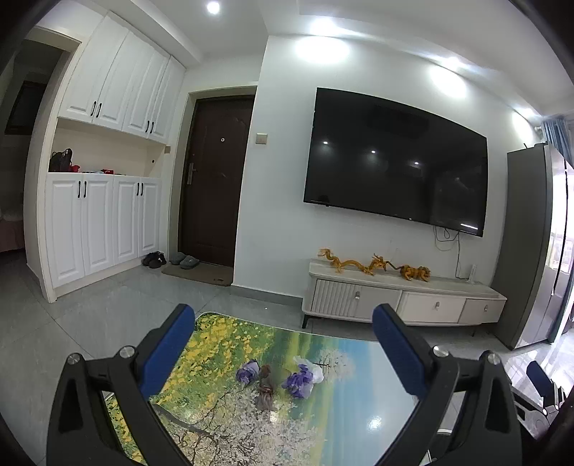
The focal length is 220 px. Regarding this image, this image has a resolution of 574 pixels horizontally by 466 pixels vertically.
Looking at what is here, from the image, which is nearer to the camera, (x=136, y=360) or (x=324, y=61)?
(x=136, y=360)

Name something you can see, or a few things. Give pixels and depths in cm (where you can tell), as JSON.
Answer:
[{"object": "purple crumpled wrapper", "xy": [248, 371], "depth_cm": 38.4}, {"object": "table", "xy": [359, 412], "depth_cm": 31.4}, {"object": "brown scrap", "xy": [266, 385], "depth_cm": 38.2}, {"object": "white plastic bag", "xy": [311, 369]}]

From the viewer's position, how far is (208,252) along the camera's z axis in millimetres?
2442

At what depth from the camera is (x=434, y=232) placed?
4.756 feet

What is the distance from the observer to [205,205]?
236.9cm

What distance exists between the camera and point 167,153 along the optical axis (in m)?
2.112

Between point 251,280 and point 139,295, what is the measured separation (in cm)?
96.0

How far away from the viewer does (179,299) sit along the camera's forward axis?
1.560 meters

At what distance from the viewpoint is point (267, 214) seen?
1.637m

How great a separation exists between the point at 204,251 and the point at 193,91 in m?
1.911

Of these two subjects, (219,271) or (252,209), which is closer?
(252,209)

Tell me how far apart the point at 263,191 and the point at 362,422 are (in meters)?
1.532

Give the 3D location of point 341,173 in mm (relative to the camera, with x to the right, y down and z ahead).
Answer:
(394, -469, 1424)

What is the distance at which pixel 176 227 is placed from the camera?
2391 mm

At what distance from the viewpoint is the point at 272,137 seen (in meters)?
1.539

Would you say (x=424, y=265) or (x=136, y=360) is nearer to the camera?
(x=136, y=360)

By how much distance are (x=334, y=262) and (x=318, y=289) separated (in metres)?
0.269

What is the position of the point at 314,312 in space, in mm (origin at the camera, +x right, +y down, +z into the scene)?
(196, 461, 1380)
